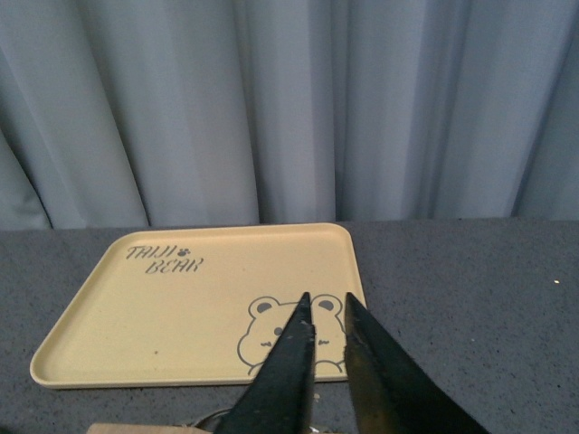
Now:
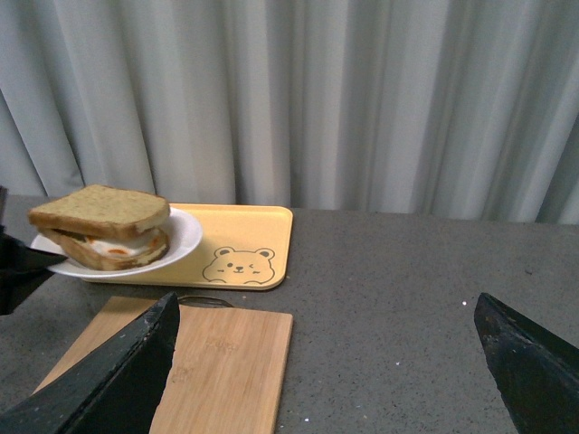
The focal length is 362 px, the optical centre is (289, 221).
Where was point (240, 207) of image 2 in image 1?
[272, 228]
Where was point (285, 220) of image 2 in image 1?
[341, 243]
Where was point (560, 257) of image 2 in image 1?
out of view
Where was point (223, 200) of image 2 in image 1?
[243, 218]
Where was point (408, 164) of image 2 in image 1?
[508, 149]
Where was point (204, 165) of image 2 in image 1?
[215, 173]
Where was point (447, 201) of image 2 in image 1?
[554, 195]
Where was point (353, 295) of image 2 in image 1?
[495, 375]
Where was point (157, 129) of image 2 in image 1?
[142, 127]
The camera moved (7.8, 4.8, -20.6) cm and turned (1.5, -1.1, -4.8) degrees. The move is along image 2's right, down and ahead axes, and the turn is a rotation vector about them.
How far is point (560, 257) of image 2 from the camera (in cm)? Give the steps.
In image 1: out of view, so can't triangulate
Estimated depth ≈ 57.0 cm
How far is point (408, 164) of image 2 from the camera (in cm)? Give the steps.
In image 1: (508, 149)
Lens distortion: small
Without the rotation = (508, 149) rotated by (-1.5, 1.1, 4.8) degrees = (522, 177)
Disparity in x = 522 − 408 = 114 px
Pixels from centre = 522 − 289 = 233 px
Depth = (focal length × move right − pixels from centre × move ahead) / disparity = (362 × 7.8 − 233 × (-20.6)) / 114 = (2823.6 − (-4799.8)) / 114 = 7623.4 / 114 = 66.9 cm
